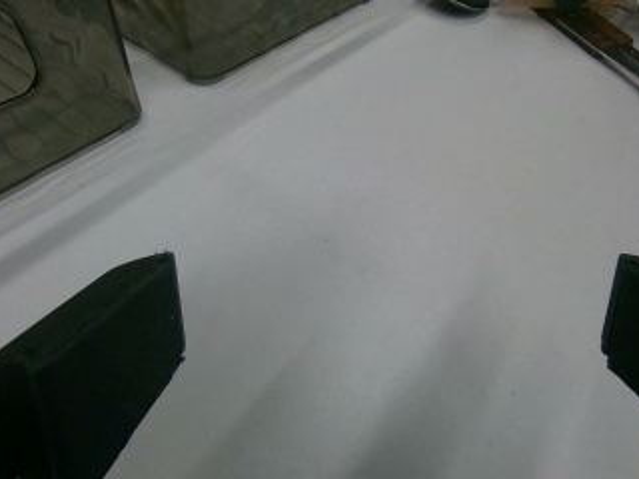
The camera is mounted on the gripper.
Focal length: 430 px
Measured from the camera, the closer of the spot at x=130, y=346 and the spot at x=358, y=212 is the spot at x=130, y=346.
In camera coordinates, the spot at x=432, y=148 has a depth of 198 millimetres.
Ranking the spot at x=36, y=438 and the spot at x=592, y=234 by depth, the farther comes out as the spot at x=592, y=234.
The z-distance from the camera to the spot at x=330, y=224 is 167 millimetres.
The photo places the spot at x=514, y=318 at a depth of 148 millimetres.
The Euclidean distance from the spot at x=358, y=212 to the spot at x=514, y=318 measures 70 millimetres.
